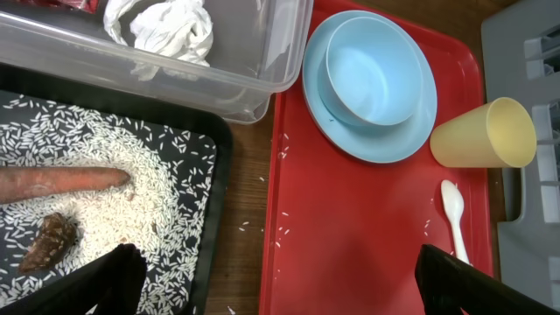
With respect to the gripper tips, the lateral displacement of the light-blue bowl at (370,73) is 0.112 meters right.
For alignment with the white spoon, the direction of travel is right.
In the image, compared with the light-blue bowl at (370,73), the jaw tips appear lower.
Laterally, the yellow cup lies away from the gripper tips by 0.212 meters right.
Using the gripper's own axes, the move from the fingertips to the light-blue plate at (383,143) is 0.124 meters right, 0.061 meters down and 0.241 meters forward.
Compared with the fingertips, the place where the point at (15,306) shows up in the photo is lower.
